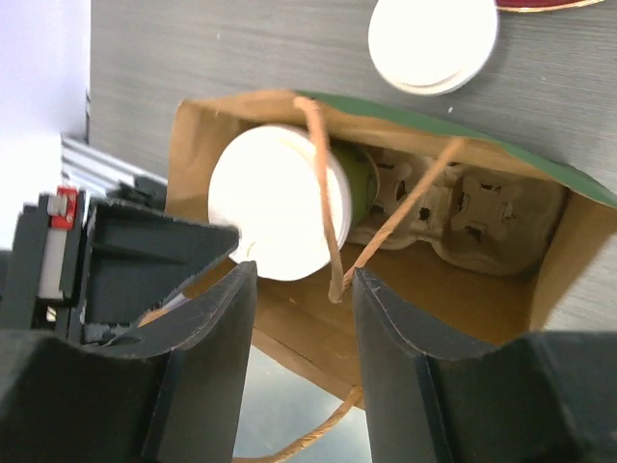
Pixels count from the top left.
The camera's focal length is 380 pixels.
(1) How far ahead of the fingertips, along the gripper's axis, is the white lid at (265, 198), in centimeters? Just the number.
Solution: 7
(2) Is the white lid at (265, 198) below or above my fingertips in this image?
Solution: above
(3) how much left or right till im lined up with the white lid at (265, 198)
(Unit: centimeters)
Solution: left by 2
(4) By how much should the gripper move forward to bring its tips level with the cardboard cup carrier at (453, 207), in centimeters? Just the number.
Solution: 16
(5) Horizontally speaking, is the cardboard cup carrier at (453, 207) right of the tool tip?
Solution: yes
